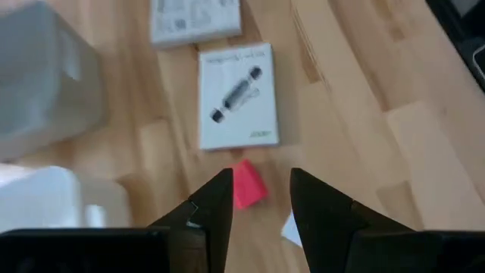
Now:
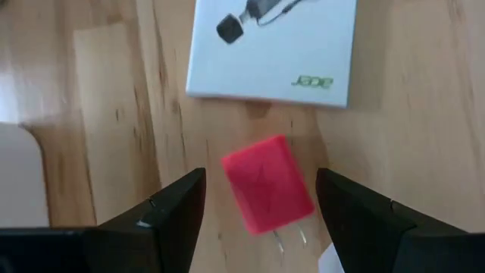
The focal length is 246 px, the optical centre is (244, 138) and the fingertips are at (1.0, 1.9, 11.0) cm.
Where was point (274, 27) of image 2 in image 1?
[238, 111]
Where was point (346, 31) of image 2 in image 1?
[272, 108]
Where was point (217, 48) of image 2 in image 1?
[213, 125]
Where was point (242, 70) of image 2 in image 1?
[225, 134]
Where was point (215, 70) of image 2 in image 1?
[213, 136]
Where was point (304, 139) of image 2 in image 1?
[262, 164]
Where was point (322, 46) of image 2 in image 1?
[262, 116]
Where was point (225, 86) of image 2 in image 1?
[219, 143]
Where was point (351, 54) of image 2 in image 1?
[276, 118]
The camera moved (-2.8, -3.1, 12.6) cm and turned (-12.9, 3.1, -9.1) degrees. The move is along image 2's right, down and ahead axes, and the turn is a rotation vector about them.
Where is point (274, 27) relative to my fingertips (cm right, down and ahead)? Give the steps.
Match in image 1: (238, 111)
Lens distortion: small
Corrected for the turn = (238, 111) rotated by (12.9, -3.1, 9.1) degrees = (233, 51)
Disparity in x = 233 − 274 = -41 px
Pixels from centre = 233 − 244 = -11 px
Depth = (focal length × move right − pixels from centre × move ahead) / disparity = (246 × (-2.8) − (-11) × 12.6) / (-41) = (-688.8 − (-138.6)) / (-41) = -550.2 / (-41) = 13.4 cm
Right of the camera = (x − centre x) × depth / focal length = (274 − 244) × 13.4 / 246 = 1.6 cm
Down from the camera = (y − centre y) × depth / focal length = (27 − 138) × 13.4 / 246 = -6.0 cm
Offset = (right, down, depth) − fingertips = (1.6, -6.0, 13.4) − (1.0, 1.9, 11.0) = (0.6, -7.9, 2.4) cm
Is that point where the fingertips would close? no
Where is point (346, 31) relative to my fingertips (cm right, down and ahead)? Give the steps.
Match in image 1: (272, 108)
Lens distortion: small
Corrected for the turn = (272, 108) rotated by (12.9, -3.1, 9.1) degrees = (269, 54)
Disparity in x = 269 − 346 = -77 px
Pixels from centre = 269 − 244 = 25 px
Depth = (focal length × move right − pixels from centre × move ahead) / disparity = (246 × (-2.8) − 25 × 12.6) / (-77) = (-688.8 − 315) / (-77) = -1003.8 / (-77) = 13.0 cm
Right of the camera = (x − centre x) × depth / focal length = (346 − 244) × 13.0 / 246 = 5.4 cm
Down from the camera = (y − centre y) × depth / focal length = (31 − 138) × 13.0 / 246 = -5.7 cm
Offset = (right, down, depth) − fingertips = (5.4, -5.7, 13.0) − (1.0, 1.9, 11.0) = (4.4, -7.6, 2.0) cm
Is that point where the fingertips would close? no
